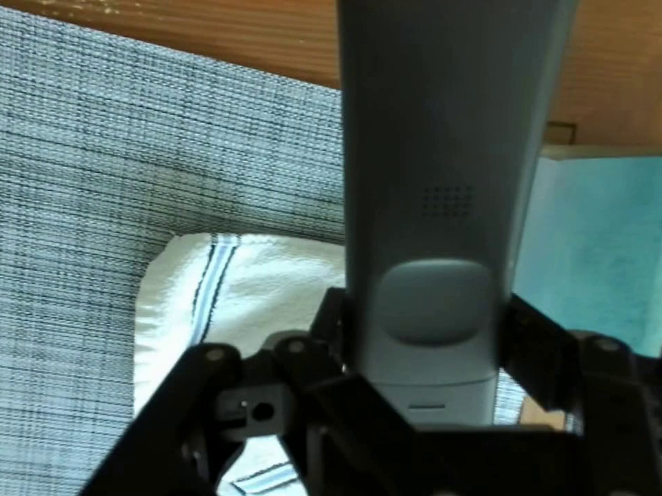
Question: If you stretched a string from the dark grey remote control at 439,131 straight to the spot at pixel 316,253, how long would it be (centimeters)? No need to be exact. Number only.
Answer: 19

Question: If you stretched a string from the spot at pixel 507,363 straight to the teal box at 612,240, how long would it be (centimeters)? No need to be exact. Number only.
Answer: 12

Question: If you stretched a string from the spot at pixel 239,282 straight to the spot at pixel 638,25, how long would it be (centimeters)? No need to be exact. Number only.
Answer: 30

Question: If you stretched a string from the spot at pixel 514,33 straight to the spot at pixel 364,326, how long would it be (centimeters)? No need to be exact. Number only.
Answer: 9

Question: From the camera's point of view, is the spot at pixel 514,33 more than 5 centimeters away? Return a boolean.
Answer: True

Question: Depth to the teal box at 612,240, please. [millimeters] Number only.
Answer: 236

